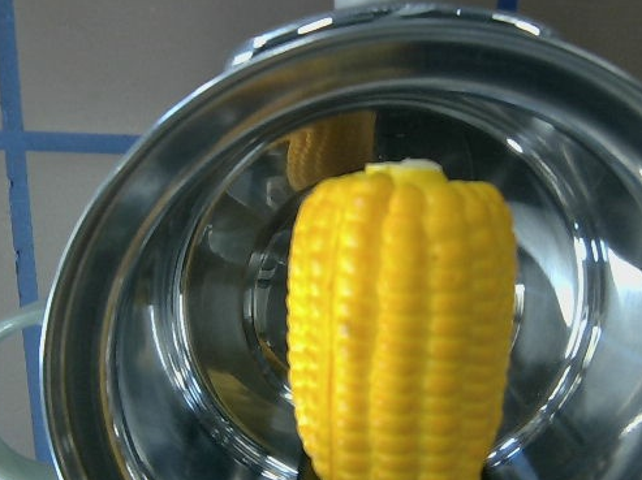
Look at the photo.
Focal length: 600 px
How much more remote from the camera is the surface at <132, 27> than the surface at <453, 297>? 0.186 m
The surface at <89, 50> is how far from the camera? 0.301 m
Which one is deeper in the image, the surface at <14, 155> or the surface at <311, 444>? the surface at <14, 155>
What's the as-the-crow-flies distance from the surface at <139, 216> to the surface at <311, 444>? 0.089 m
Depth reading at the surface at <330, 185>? 0.127 m
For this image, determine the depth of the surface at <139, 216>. 0.180 m
